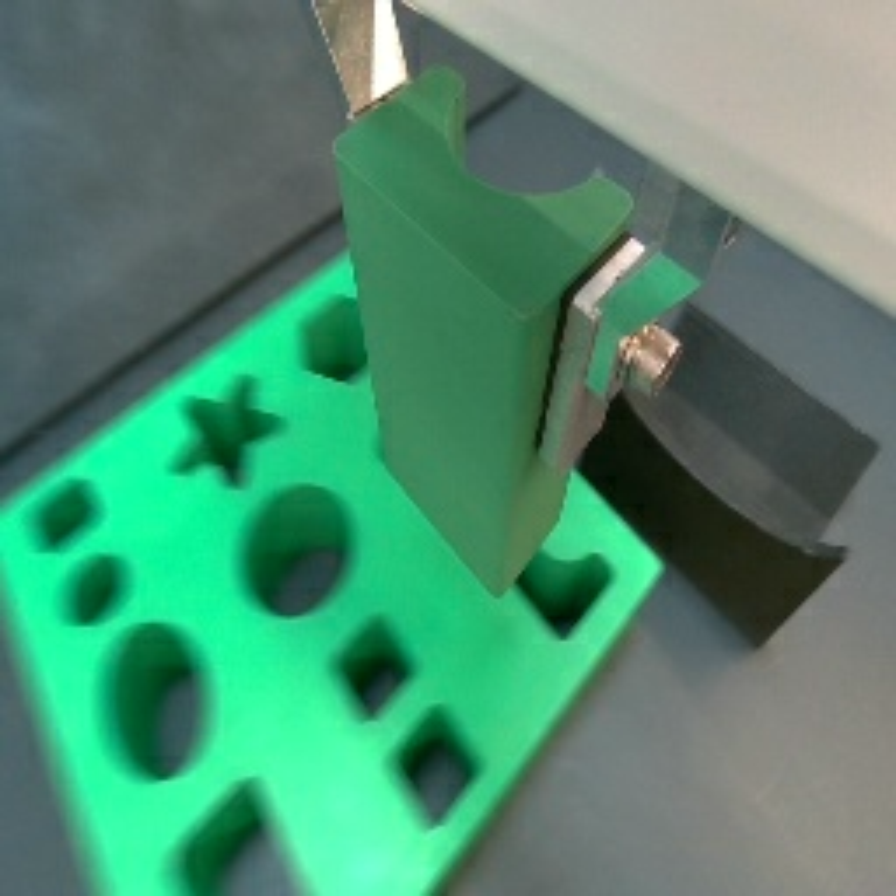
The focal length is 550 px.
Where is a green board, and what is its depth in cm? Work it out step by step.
Pixel: (239, 544)
Edge pixels: (85, 449), (486, 825)
Size in the image = √((486 − 85)² + (825 − 449)²) = 550 px
Real size ≈ 23.9 cm
Depth = focal length × real size / size in the image = 550 × 23.9 / 550 = 23.9 cm
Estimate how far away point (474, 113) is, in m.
0.504
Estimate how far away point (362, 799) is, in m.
0.206
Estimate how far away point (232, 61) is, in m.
0.377
